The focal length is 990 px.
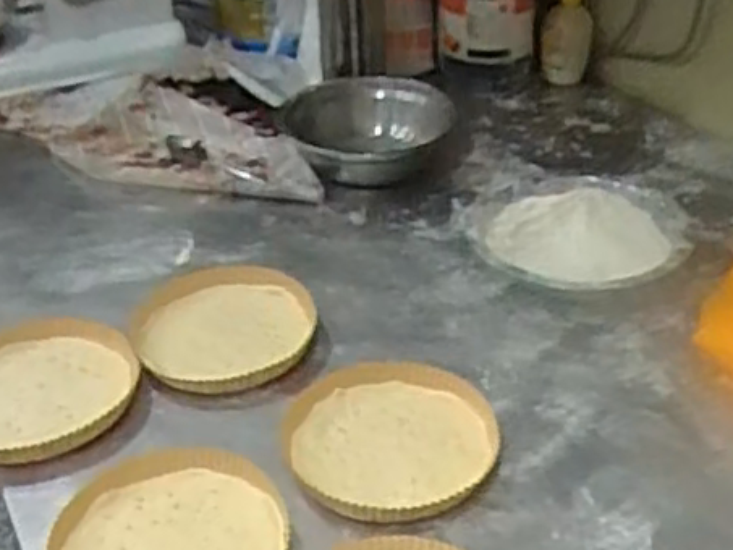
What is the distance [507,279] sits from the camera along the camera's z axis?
87.2cm

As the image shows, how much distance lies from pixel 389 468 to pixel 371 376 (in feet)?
0.30

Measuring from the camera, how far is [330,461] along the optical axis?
0.71 meters

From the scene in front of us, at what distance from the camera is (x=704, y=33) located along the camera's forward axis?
1.16 metres

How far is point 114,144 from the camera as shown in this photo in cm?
114.9

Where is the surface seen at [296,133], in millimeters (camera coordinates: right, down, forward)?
(-74, -150, 1058)

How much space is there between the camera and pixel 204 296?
0.89 m

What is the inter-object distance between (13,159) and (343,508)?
0.70m

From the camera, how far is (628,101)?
1.16 meters

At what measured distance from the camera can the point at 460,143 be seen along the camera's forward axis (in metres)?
1.00

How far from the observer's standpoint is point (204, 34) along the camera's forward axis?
1518 millimetres

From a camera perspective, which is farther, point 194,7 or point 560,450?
point 194,7

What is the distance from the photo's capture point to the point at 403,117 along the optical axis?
1.13 meters

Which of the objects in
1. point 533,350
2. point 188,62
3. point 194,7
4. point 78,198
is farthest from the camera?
point 194,7

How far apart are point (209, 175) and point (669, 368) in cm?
52.9

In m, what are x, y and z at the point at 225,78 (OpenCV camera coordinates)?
(-0.167, -0.234, 1.186)

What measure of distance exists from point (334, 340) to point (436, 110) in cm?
37.8

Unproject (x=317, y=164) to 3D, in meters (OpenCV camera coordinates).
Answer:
(-0.050, -0.115, 1.036)

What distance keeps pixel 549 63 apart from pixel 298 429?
64.3cm

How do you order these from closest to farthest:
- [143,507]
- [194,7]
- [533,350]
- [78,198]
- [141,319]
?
[143,507] < [533,350] < [141,319] < [78,198] < [194,7]

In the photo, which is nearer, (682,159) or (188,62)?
(682,159)

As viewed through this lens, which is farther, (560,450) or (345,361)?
(345,361)

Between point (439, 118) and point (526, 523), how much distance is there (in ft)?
1.90
